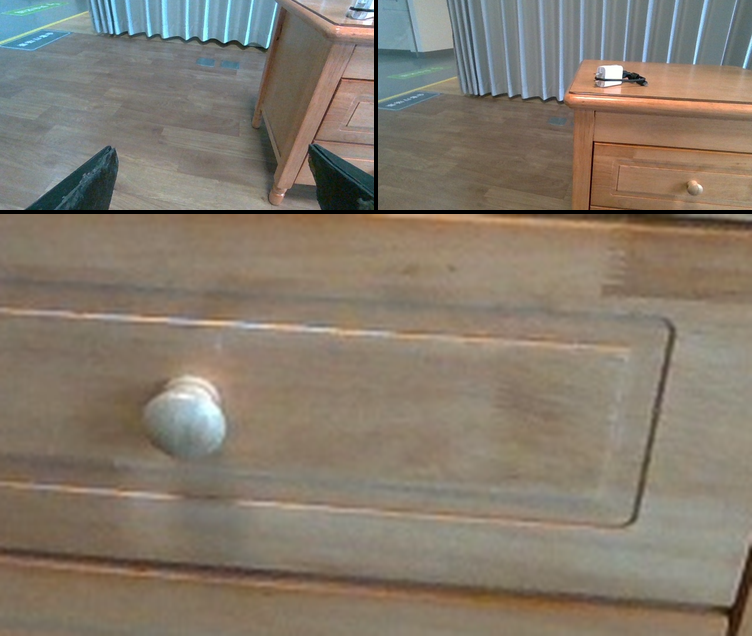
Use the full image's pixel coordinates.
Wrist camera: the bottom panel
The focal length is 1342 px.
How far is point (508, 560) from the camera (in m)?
0.45
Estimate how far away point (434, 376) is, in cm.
41.1
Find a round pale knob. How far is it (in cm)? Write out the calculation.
Pixel: (182, 420)
Endpoints: (172, 380), (198, 459)
Apparent size = √((198 − 172)² + (459 − 380)²) = 83 px
Physical size ≈ 2.7 cm
Depth = focal length × physical size ÷ apparent size = 1342 × 2.7 ÷ 83 = 43.7 cm
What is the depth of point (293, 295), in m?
0.40
